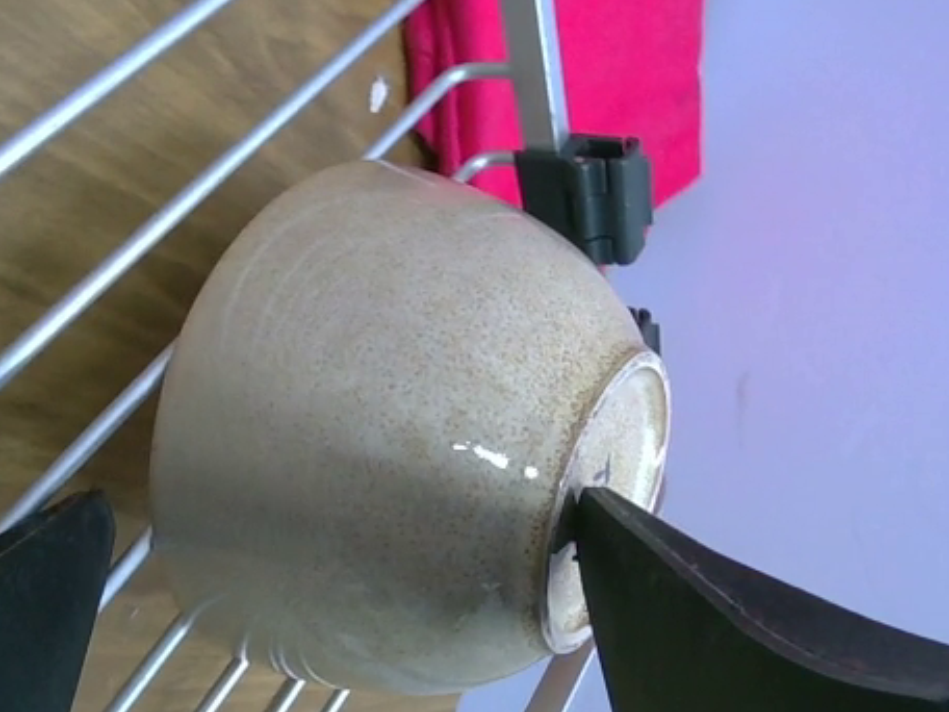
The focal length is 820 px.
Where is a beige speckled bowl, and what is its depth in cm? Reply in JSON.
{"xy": [402, 369], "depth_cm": 12.3}
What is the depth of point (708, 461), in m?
0.421
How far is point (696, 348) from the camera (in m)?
0.440
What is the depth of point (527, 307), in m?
0.130
